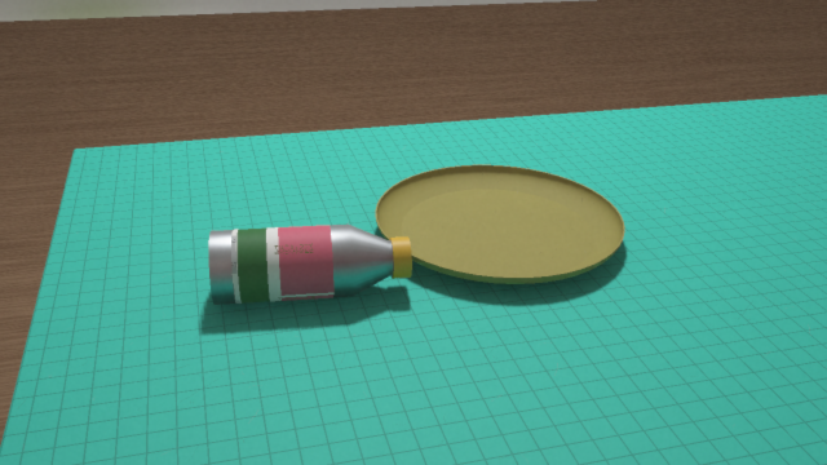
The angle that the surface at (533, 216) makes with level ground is 0°.
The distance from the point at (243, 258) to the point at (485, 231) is 219 mm.
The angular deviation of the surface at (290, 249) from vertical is 52°.
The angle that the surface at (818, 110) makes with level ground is 0°.
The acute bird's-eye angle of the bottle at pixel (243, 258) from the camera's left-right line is 9°.
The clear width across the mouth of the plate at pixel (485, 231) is 203 mm.
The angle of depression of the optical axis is 28°.
